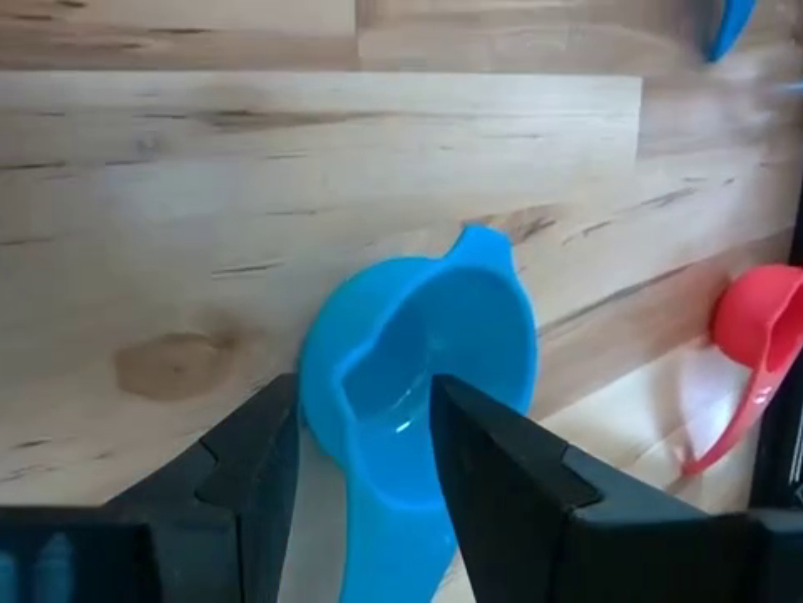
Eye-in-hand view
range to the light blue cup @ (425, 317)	16 cm
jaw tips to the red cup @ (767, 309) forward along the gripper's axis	16 cm
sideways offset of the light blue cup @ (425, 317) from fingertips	Right 2 cm
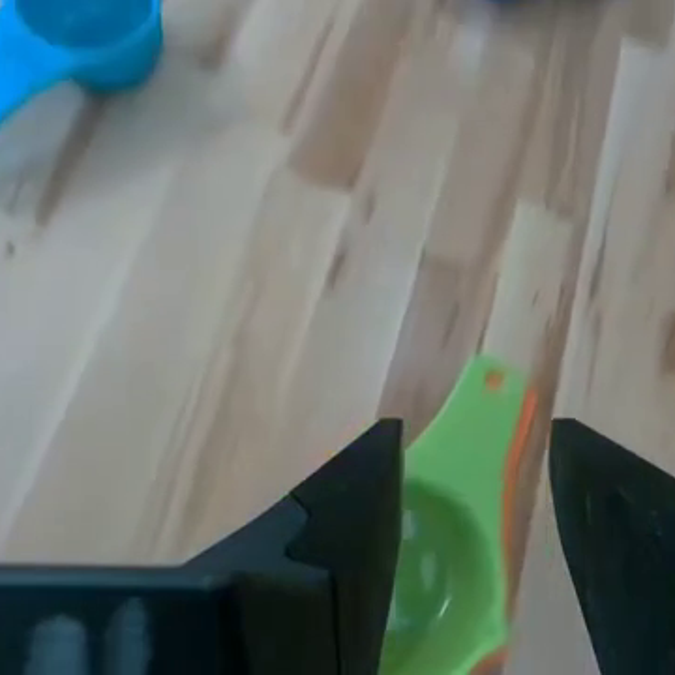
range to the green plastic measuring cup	25 cm
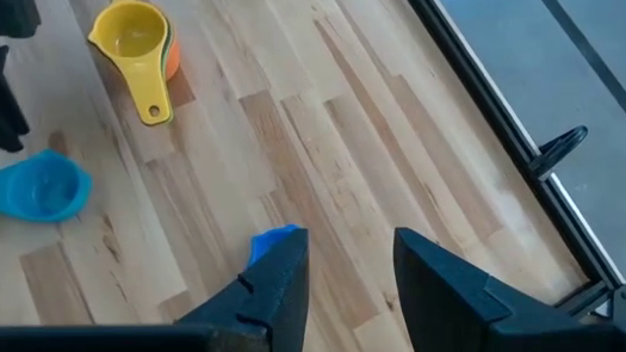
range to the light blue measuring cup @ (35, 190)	38 cm
